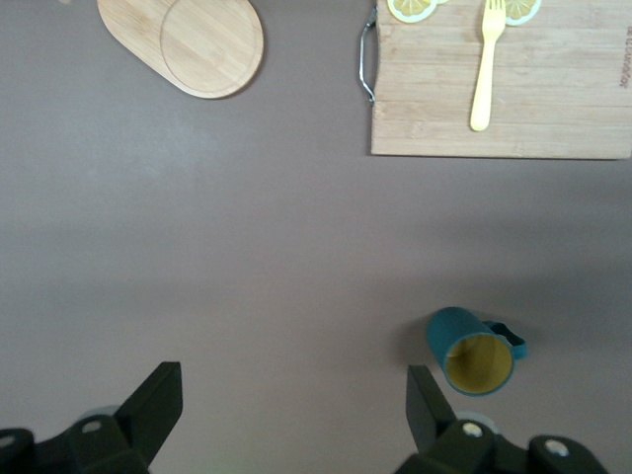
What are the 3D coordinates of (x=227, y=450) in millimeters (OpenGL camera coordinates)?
(-138, -317, -575)

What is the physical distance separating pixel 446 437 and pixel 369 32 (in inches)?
19.18

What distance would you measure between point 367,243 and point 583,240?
29.4cm

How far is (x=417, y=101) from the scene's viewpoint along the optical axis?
0.473m

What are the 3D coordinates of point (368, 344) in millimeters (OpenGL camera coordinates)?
(71, -147, -545)

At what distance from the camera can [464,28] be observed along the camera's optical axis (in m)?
0.458

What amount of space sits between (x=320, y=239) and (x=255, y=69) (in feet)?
0.759

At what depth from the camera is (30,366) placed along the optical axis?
55.7 cm

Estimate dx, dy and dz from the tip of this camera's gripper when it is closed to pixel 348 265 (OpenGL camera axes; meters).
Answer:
(0.050, 0.029, -0.362)

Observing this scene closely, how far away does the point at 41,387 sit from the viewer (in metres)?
0.562

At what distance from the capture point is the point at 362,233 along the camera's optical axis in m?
0.519

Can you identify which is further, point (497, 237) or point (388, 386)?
point (388, 386)

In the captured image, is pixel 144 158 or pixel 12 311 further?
pixel 12 311

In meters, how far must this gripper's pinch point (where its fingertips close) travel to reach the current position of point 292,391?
0.425

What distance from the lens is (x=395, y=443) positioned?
22.44 inches

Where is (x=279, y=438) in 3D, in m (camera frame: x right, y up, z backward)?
(-0.059, -0.297, -0.571)

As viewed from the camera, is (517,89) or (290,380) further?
(290,380)

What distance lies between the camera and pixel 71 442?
10.1cm

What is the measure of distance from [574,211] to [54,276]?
2.368 feet

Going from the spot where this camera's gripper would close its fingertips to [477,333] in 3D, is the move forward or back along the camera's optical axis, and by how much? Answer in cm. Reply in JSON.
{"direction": "forward", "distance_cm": 28.1}

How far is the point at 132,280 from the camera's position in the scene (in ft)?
1.750

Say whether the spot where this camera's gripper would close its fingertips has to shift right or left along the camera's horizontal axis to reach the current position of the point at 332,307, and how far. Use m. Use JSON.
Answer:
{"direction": "right", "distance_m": 0.029}

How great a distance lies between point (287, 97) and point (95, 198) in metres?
0.294

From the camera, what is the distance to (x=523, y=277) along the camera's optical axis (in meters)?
0.528

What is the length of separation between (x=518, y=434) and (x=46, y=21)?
2.822ft
